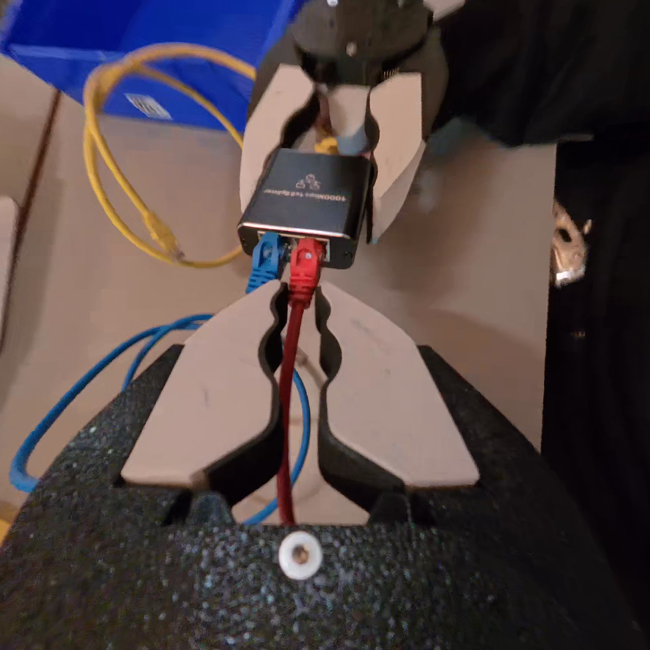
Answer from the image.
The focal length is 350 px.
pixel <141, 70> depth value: 27.1 cm
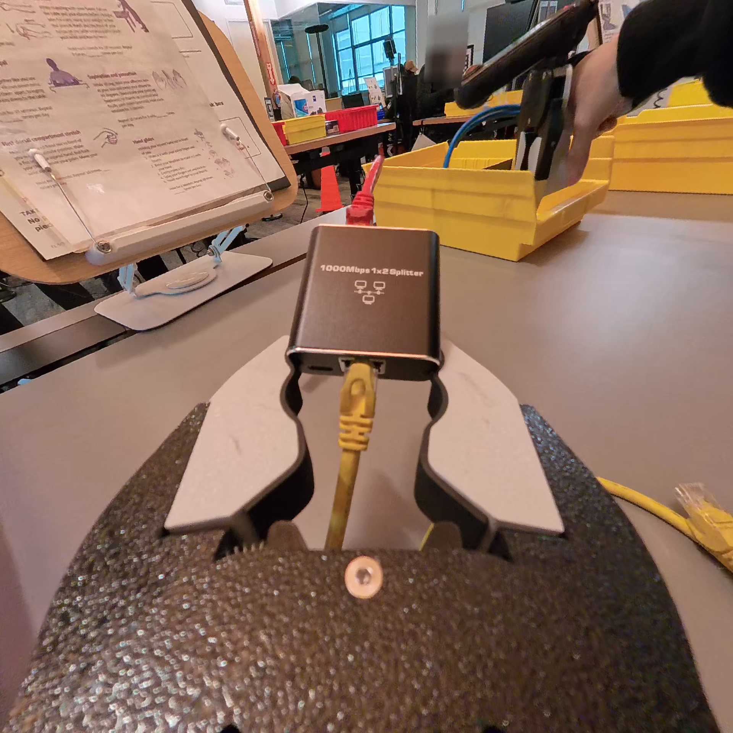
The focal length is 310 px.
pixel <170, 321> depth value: 38.9 cm
